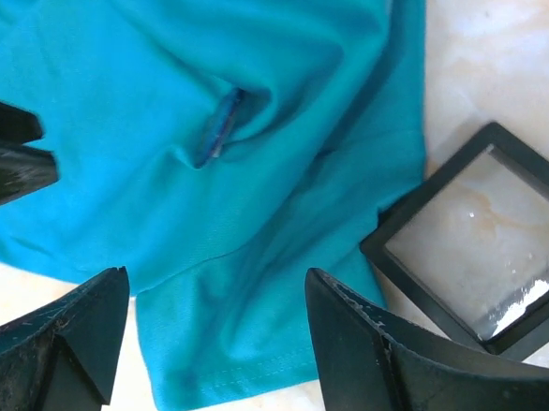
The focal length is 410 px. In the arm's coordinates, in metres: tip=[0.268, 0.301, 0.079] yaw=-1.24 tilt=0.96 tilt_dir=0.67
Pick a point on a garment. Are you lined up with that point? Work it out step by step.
Garment: pixel (277, 77)
Spot straight below the gripper: (261, 264)
Gap right in the picture ≈ 0.015 m
Gap up in the picture ≈ 0.083 m
Picture right, in the arm's axes = (cos(yaw), sin(yaw)) = (cos(-1.24), sin(-1.24)) = (0.325, -0.946)
Picture up, in the arm's axes = (-sin(yaw), cos(yaw)) = (0.946, 0.325)
Move = gap right · picture right + gap up · picture up = 0.015 · (0.325, -0.946) + 0.083 · (0.946, 0.325) = (0.083, 0.013) m
Goal = tip + move = (0.268, 0.301) + (0.083, 0.013) = (0.351, 0.314) m
Length of the move = √(0.083² + 0.013²) = 0.084 m
Lined up (within 0.02 m)? 0.084 ≥ 0.02, so no
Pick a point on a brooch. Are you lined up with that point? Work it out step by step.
Brooch: pixel (220, 128)
Spot straight below the gripper: (261, 264)
Gap right in the picture ≈ -0.020 m
Gap up in the picture ≈ 0.067 m
Picture right, in the arm's axes = (cos(yaw), sin(yaw)) = (cos(-1.24), sin(-1.24)) = (0.325, -0.946)
Picture up, in the arm's axes = (-sin(yaw), cos(yaw)) = (0.946, 0.325)
Move = gap right · picture right + gap up · picture up = -0.020 · (0.325, -0.946) + 0.067 · (0.946, 0.325) = (0.057, 0.041) m
Goal = tip + move = (0.268, 0.301) + (0.057, 0.041) = (0.325, 0.342) m
Length of the move = √(0.057² + 0.041²) = 0.070 m
Lined up (within 0.02 m)? 0.070 ≥ 0.02, so no
